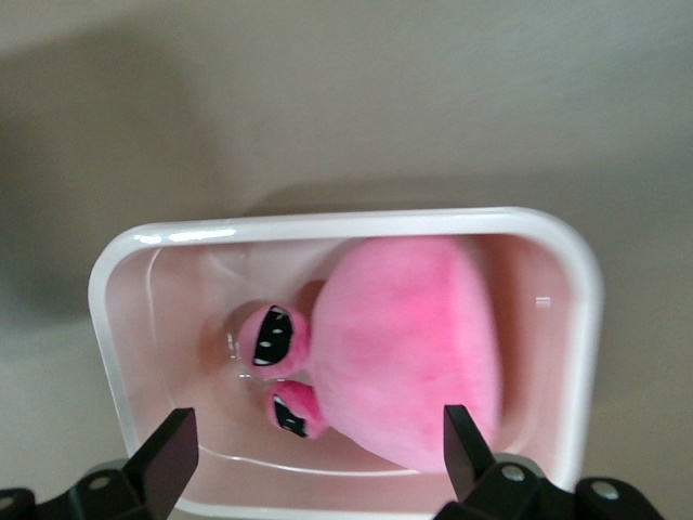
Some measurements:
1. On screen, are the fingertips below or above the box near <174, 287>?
Below
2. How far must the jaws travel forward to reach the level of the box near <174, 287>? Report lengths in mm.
Roughly 202 millimetres
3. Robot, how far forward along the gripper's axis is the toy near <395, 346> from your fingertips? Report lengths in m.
Roughly 0.121 metres
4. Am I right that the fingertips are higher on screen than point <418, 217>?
No
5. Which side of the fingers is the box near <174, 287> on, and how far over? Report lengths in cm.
Left: 13.8 centimetres
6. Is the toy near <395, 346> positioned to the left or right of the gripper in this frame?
Right
